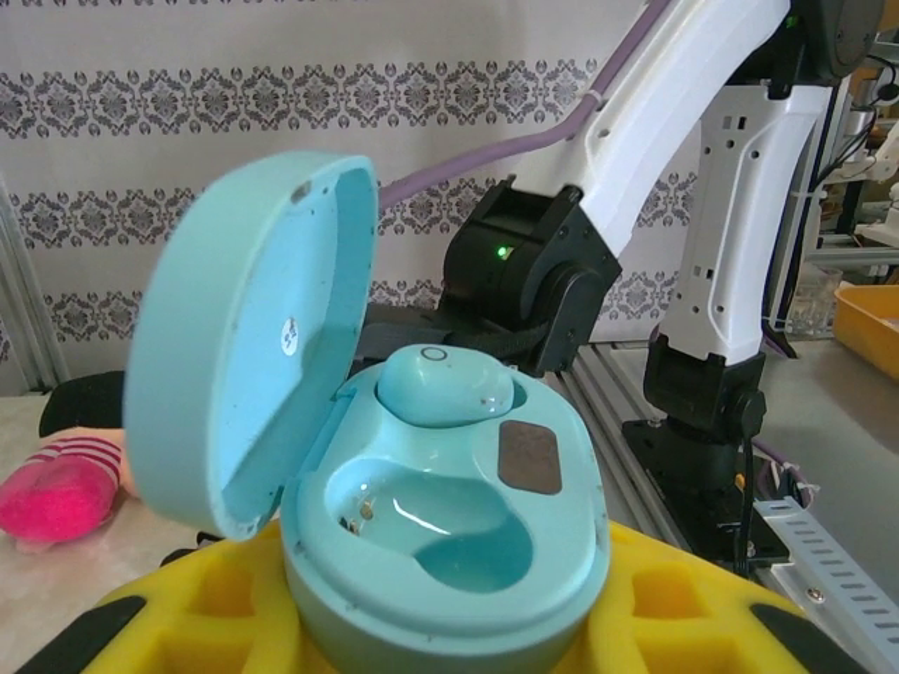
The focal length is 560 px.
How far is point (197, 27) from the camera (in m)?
0.615
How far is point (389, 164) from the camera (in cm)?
68.7
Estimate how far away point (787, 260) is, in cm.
69.7
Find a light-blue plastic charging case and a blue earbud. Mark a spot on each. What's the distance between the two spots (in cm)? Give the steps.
Light-blue plastic charging case: at (495, 558), depth ~ 6.7 cm
Blue earbud: at (436, 386), depth ~ 8.1 cm
Offset in the image plane ~ 2.1 cm
Depth offset = 8.1 - 6.7 = 1.4 cm
Straight-line distance = sqrt(offset in the image plane**2 + depth offset**2) = sqrt(2.1**2 + 1.4**2) = 2.5 cm
